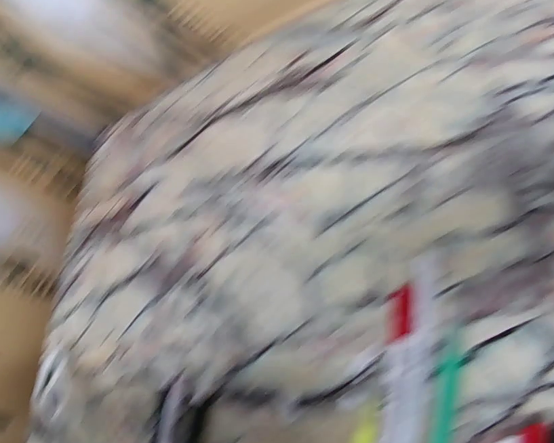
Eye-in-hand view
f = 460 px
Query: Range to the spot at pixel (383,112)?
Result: Depth: 0.400 m.
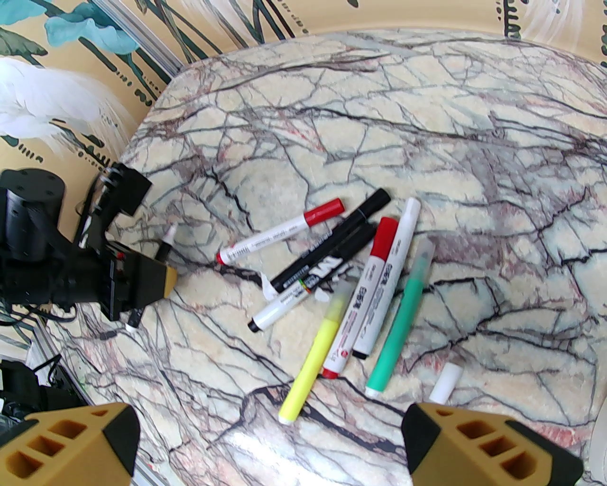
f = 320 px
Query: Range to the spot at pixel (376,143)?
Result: Depth: 0.318 m.
